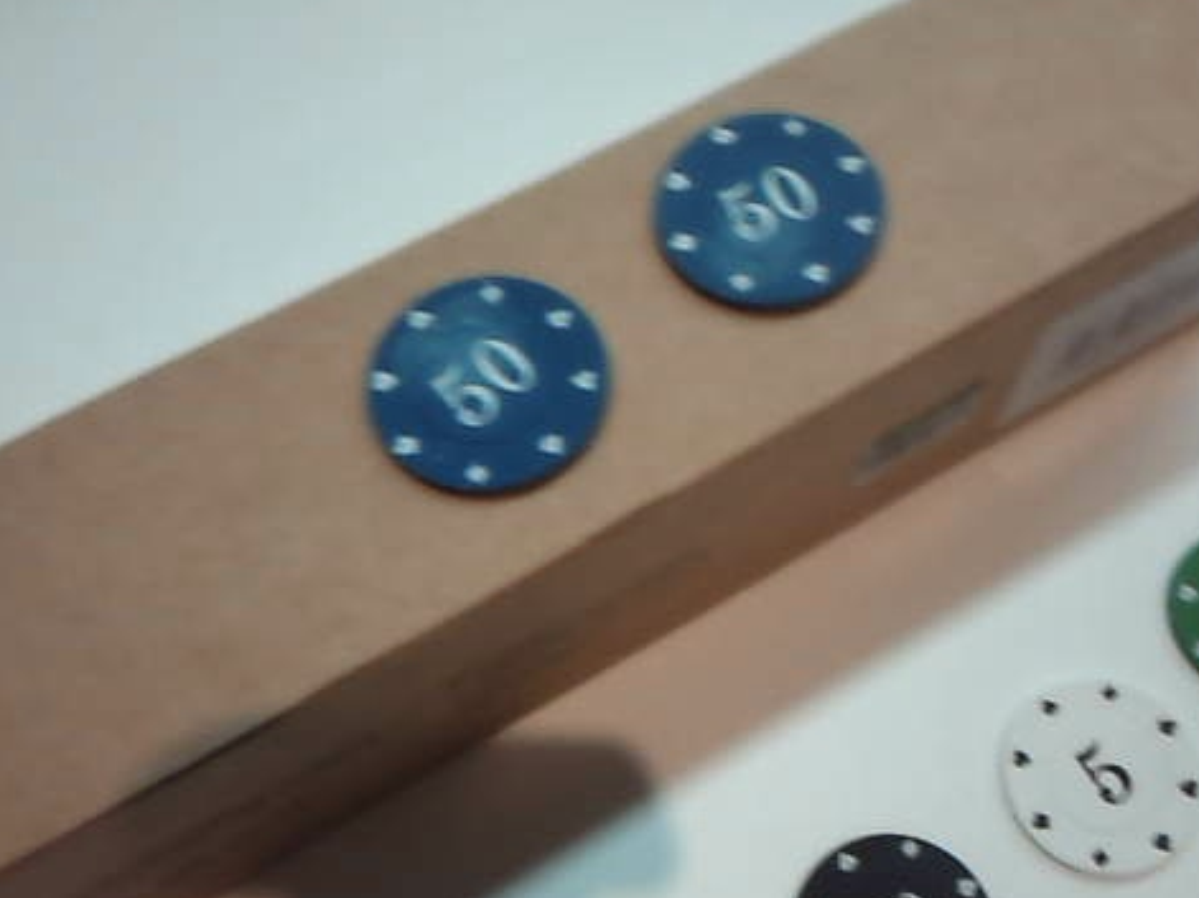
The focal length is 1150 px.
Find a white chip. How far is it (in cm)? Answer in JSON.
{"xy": [1098, 764], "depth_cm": 22.8}
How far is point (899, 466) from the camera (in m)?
0.229
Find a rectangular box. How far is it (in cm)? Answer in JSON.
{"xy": [136, 647], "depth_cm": 17.0}
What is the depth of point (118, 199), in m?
0.278
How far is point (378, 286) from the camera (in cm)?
19.1
